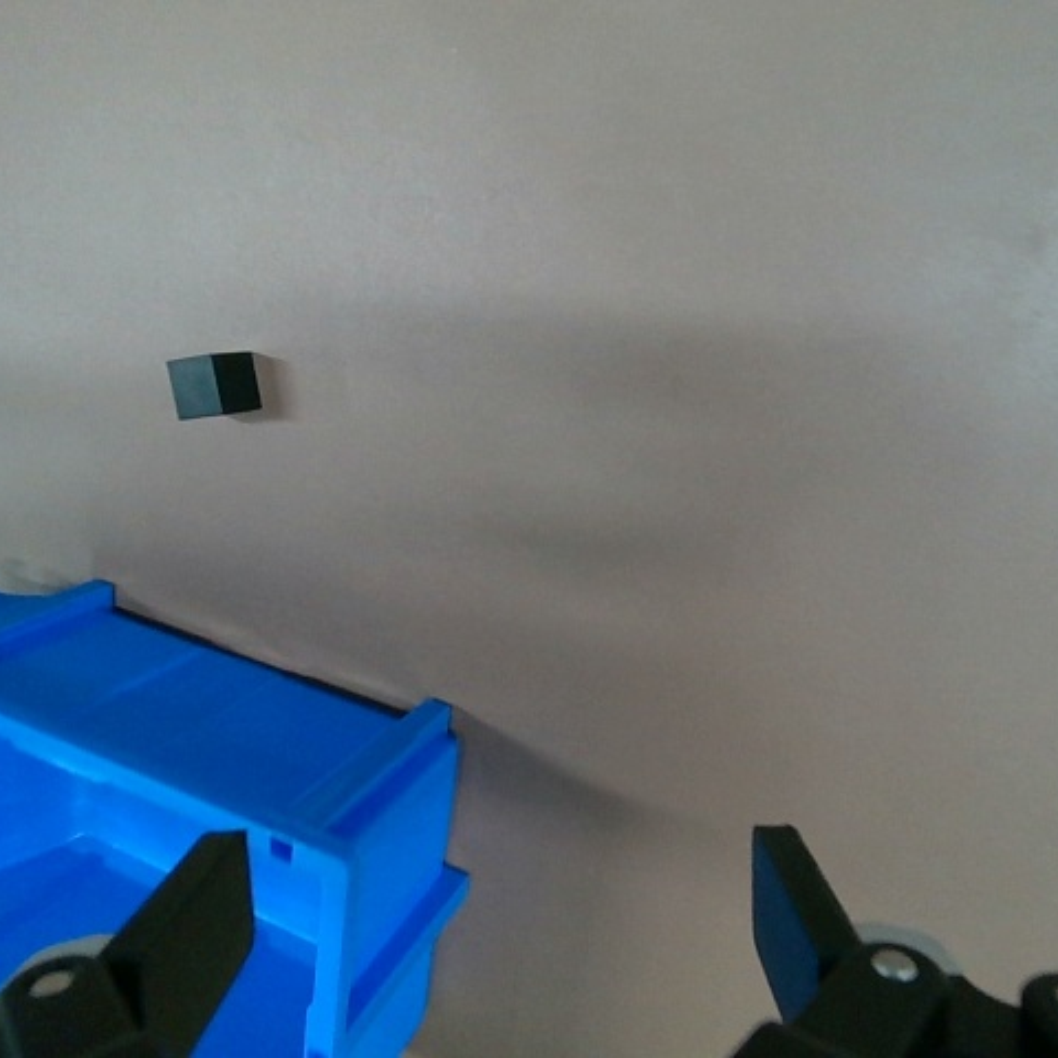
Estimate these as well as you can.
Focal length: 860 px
Input: Can the hand, opened 2cm, get around the black cube?
Output: no
Input: From end to end, how long is the black cube?
Output: ~5.0cm
